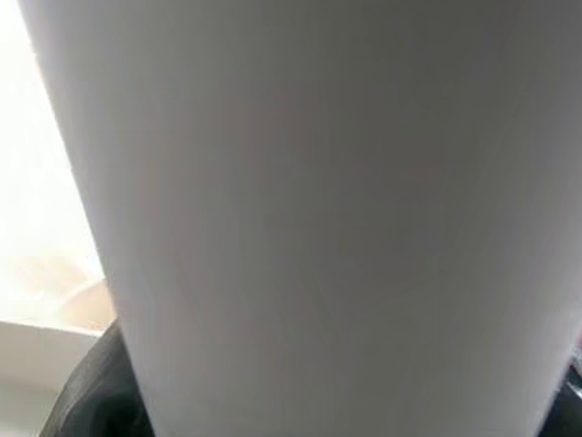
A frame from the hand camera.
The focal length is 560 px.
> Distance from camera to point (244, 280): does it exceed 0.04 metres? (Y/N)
Y
